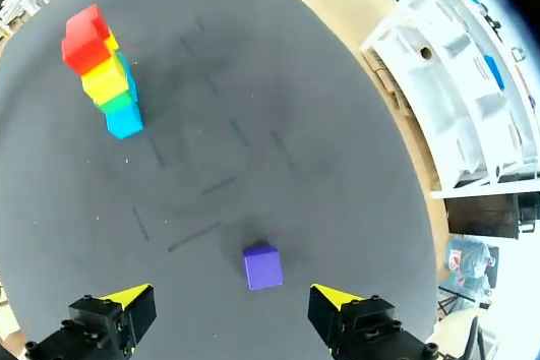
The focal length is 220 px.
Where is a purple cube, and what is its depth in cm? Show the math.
Pixel: (262, 266)
Edges: (244, 268), (279, 261)
Size in the image = √((279 - 244)² + (268 - 261)²) = 36 px
Actual size ≈ 3.0 cm
Distance from the camera = focal length × actual size / size in the image = 220 × 3.0 / 36 = 18.3 cm
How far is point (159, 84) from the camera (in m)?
0.201
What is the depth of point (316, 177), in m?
0.211
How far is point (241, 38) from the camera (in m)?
0.208
